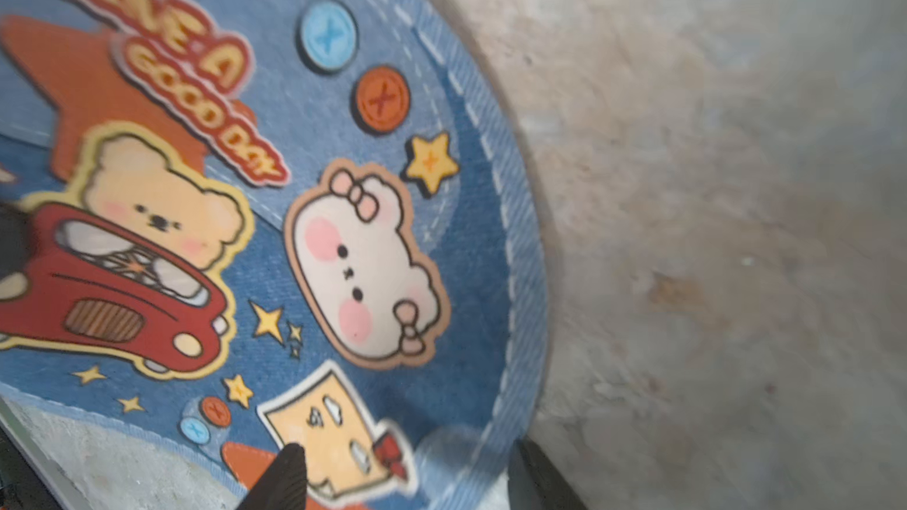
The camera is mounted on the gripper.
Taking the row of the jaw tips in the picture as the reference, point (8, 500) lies below it.
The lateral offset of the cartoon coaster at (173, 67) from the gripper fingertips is 5.7 cm left.
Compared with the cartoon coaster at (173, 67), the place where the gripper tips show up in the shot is lower.
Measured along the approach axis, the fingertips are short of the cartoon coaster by 3.5 cm.
